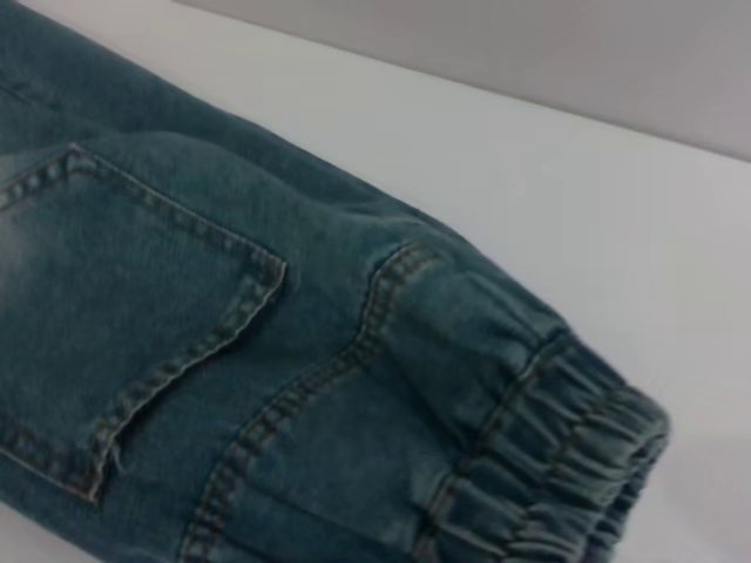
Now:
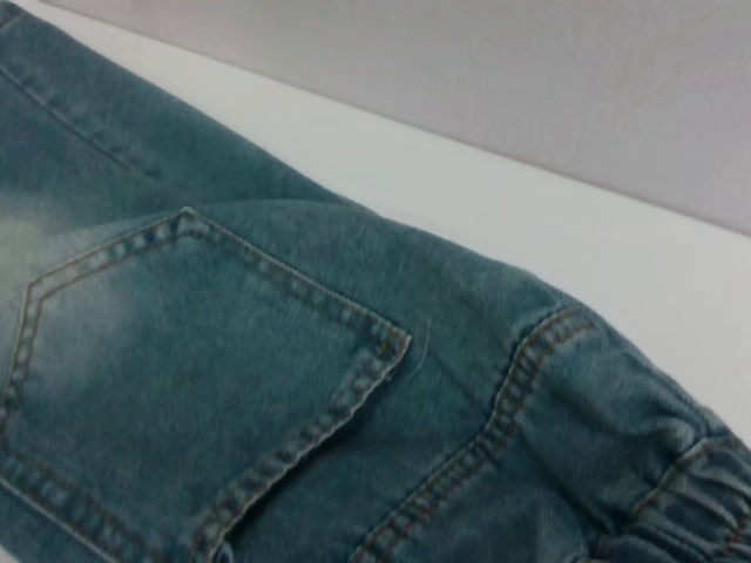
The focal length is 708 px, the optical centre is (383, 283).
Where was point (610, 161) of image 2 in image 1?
[481, 74]
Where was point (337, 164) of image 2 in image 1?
[227, 94]
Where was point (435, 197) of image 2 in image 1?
[321, 121]
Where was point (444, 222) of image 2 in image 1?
[329, 145]
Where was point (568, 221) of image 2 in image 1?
[444, 135]
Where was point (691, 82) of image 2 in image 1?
out of view
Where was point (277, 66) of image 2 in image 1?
out of view
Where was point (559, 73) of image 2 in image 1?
out of view
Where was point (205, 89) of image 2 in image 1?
[96, 26]
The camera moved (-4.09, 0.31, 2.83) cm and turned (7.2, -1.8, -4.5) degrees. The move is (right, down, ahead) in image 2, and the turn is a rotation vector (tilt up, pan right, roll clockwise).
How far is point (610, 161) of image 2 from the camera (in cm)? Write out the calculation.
In image 1: (481, 74)
Lens distortion: small
Without the rotation = (481, 74) rotated by (-7.2, 1.8, 4.5) degrees = (513, 176)
Disparity in x = 513 − 610 = -97 px
Pixels from centre = 513 − 383 = 130 px
Depth = (focal length × move right − pixels from centre × move ahead) / disparity = (708 × (-4.09) − 130 × 2.83) / (-97) = (-2895.72 − 367.9) / (-97) = -3263.62 / (-97) = 33.6 cm
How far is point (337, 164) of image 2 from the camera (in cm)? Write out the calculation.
In image 1: (227, 94)
Lens distortion: small
Without the rotation = (227, 94) rotated by (-7.2, 1.8, 4.5) degrees = (265, 177)
Disparity in x = 265 − 337 = -72 px
Pixels from centre = 265 − 383 = -118 px
Depth = (focal length × move right − pixels from centre × move ahead) / disparity = (708 × (-4.09) − (-118) × 2.83) / (-72) = (-2895.72 − (-333.94)) / (-72) = -2561.78 / (-72) = 35.6 cm
